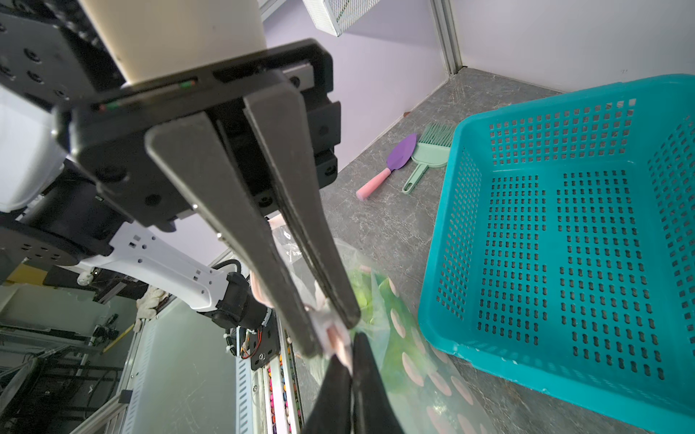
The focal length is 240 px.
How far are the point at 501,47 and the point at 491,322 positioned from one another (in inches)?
22.24

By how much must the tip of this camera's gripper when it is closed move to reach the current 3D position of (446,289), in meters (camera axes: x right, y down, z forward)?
(0.129, 0.046, 0.228)

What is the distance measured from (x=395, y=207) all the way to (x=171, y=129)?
1.605ft

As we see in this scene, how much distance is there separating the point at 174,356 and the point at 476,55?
1101 mm

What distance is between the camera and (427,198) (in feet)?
1.662

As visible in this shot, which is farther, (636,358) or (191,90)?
(636,358)

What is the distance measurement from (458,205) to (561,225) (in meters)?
0.145

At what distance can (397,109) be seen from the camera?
72.4cm

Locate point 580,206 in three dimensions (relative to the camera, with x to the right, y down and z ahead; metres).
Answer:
(0.336, -0.006, 0.354)

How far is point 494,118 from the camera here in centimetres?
39.5

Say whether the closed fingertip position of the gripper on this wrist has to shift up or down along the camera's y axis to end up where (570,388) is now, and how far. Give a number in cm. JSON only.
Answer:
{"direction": "down", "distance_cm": 8.7}

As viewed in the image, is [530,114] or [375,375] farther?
[530,114]

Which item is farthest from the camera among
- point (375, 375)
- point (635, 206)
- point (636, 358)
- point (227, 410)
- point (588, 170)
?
point (227, 410)

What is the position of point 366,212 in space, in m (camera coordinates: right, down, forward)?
(0.041, 0.002, 0.576)

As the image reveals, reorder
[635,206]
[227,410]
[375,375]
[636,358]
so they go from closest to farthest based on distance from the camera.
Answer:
[375,375], [636,358], [635,206], [227,410]

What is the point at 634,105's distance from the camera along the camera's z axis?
0.321 metres

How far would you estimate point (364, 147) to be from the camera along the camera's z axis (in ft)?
2.478

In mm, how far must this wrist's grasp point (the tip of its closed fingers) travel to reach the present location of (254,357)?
511

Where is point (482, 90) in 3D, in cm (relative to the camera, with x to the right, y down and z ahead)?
(32.2, -27.3, 59.0)

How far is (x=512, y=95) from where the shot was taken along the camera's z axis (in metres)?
0.533

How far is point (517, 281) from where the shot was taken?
344mm

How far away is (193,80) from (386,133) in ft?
2.143

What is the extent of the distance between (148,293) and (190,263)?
0.727 metres

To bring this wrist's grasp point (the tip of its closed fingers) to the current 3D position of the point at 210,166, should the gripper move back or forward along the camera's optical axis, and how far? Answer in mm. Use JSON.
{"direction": "back", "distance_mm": 20}

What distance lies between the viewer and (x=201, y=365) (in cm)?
58.8

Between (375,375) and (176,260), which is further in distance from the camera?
(176,260)

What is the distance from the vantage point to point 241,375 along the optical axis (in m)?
0.511
